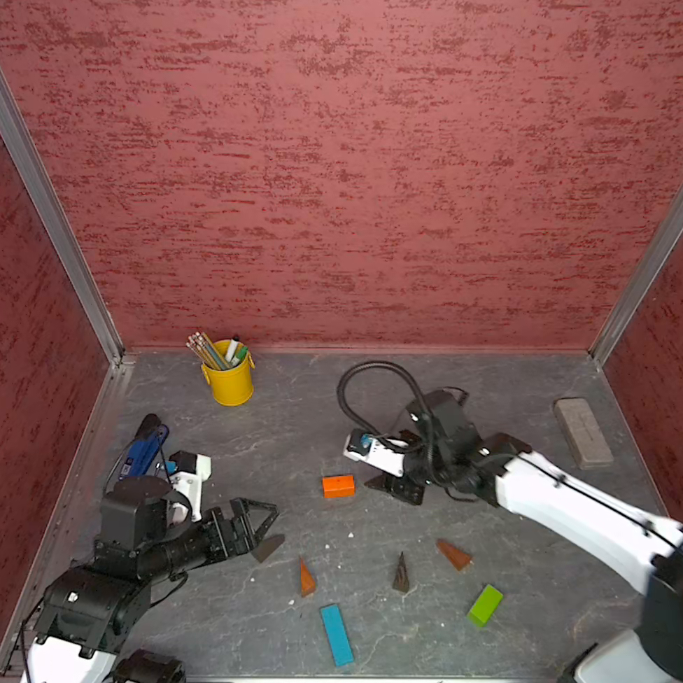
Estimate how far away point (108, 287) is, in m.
1.123
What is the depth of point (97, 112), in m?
0.846
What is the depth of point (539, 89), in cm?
81.0
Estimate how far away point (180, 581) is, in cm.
61.2
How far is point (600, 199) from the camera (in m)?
0.963
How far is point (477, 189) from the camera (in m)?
0.935
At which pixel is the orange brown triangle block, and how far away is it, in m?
(308, 583), 0.854 m
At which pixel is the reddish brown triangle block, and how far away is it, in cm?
(459, 560), 89.2 cm
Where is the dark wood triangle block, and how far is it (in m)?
(402, 583), 0.856 m
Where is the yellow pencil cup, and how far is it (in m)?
(232, 385), 1.094 m
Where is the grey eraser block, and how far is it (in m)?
(589, 446), 1.030 m
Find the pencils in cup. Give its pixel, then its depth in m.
(198, 342), 1.004 m
